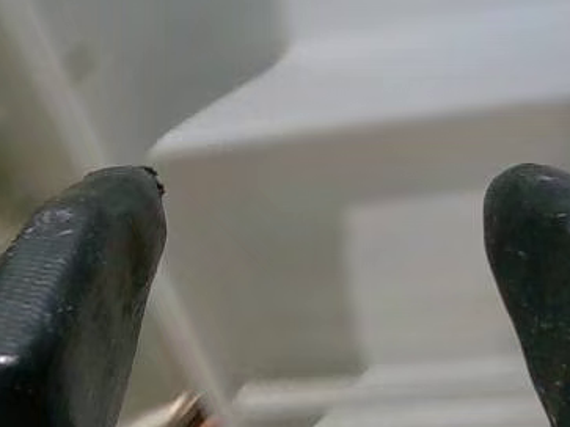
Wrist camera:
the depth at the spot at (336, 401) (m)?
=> 0.49 meters
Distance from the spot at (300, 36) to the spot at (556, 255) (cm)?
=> 27 centimeters
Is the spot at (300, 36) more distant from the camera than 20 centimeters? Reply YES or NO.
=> YES
